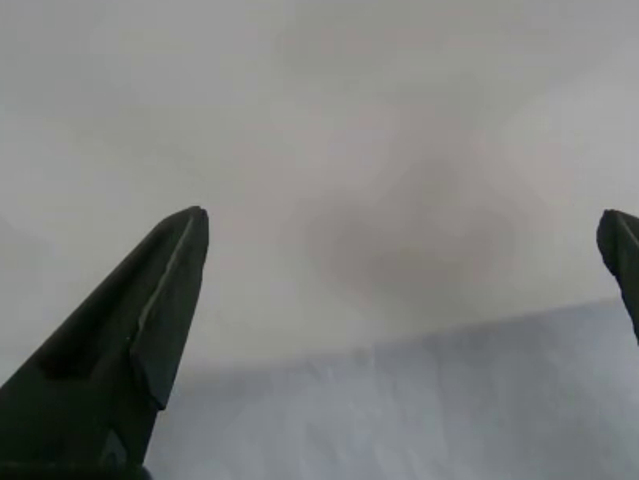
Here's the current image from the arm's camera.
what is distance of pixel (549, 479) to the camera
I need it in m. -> 0.594 metres
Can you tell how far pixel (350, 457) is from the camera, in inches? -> 30.0 inches
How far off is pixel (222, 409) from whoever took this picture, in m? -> 0.939 metres
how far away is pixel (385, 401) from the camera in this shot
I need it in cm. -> 76.1 centimetres
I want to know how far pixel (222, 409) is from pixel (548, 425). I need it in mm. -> 559 millimetres
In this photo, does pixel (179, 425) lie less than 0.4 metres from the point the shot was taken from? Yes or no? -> no
